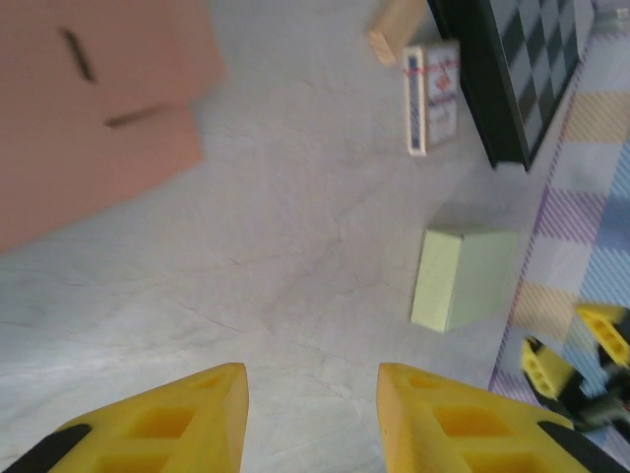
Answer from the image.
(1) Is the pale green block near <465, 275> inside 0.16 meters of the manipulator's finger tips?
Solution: no
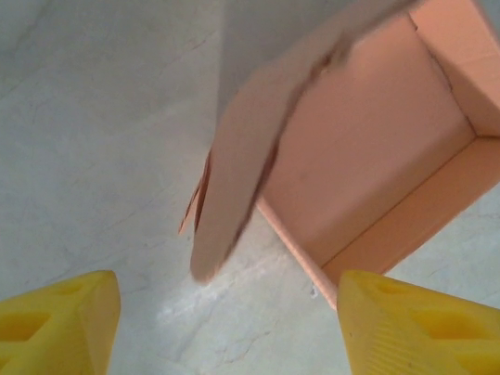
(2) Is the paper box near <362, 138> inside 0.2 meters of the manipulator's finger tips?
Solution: yes
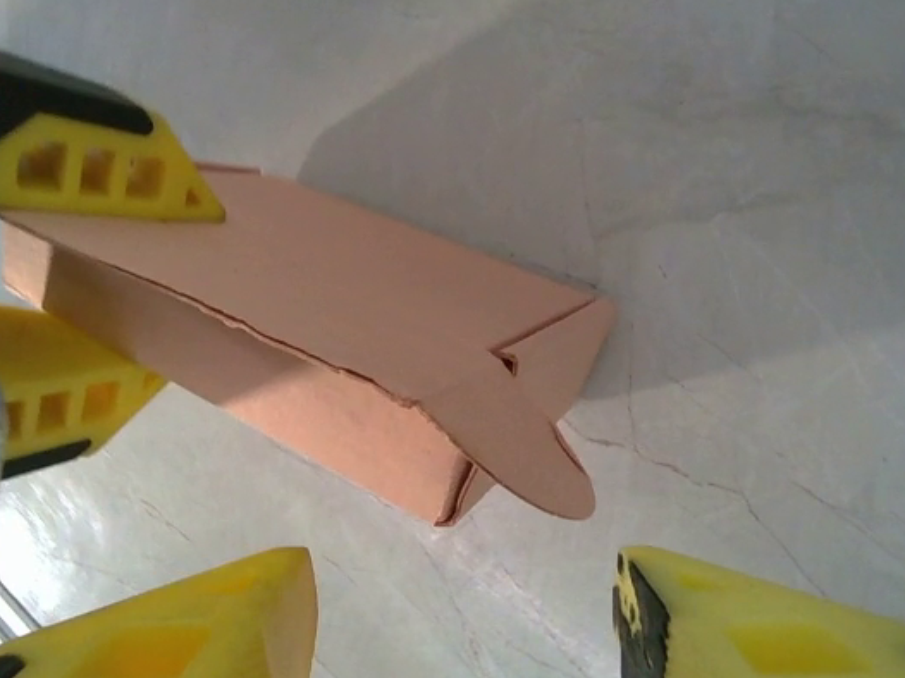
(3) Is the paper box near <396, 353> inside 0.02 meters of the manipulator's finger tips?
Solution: no
